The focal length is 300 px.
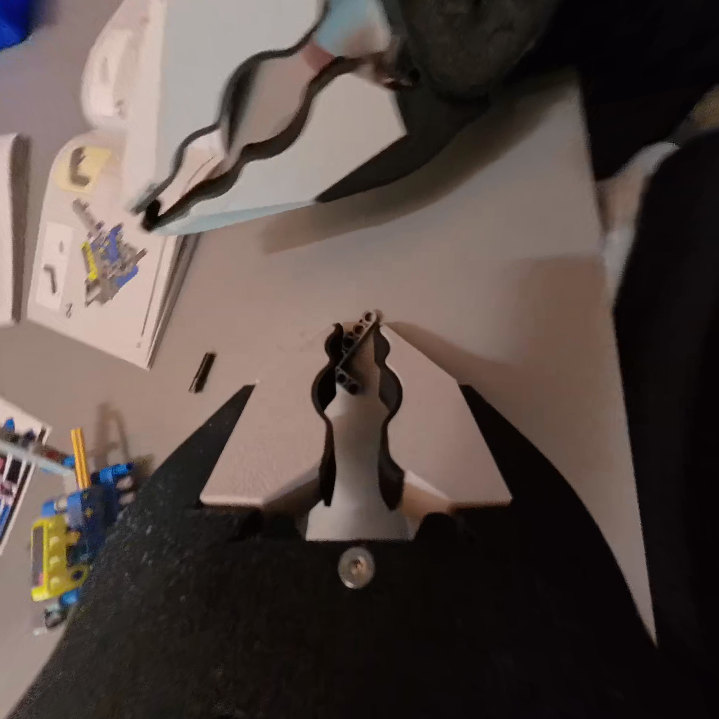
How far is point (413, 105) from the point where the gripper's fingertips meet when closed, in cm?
9.0

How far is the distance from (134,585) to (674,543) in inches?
7.26

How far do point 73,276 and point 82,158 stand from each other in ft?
0.236

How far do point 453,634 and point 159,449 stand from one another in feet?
0.600

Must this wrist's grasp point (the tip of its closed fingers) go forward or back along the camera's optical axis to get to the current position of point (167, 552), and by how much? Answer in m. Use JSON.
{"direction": "back", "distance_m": 0.097}

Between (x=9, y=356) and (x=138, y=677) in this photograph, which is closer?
(x=138, y=677)

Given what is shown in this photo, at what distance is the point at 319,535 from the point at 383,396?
0.292ft

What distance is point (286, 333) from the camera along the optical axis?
6.48 inches

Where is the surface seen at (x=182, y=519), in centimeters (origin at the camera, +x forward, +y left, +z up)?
(6.0, 3.5, -3.2)

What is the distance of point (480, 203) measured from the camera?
0.150 m

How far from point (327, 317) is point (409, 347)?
6.1 centimetres

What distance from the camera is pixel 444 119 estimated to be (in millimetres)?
108

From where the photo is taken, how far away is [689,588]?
4.67 inches

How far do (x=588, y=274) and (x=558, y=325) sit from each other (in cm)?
2.7

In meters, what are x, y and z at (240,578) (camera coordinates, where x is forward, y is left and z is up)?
(0.048, 0.019, -0.035)

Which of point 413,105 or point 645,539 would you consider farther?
point 645,539

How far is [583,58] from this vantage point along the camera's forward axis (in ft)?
0.519

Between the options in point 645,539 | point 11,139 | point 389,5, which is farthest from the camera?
point 11,139

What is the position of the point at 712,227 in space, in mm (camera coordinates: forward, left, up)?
(138, -162, 61)

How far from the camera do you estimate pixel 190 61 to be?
0.083 m

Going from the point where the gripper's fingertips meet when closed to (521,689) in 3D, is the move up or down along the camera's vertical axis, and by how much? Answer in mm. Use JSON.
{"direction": "down", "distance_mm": 57}

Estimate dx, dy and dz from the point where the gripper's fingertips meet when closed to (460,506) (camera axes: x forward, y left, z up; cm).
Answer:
(-8.9, -2.1, -4.5)

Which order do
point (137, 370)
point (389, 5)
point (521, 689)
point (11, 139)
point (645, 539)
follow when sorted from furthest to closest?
point (11, 139) > point (137, 370) > point (645, 539) > point (389, 5) > point (521, 689)

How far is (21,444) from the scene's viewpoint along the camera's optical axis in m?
0.147

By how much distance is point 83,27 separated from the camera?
21.4cm

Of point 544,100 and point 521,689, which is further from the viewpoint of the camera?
point 544,100

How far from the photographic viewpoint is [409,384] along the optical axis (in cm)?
9.7
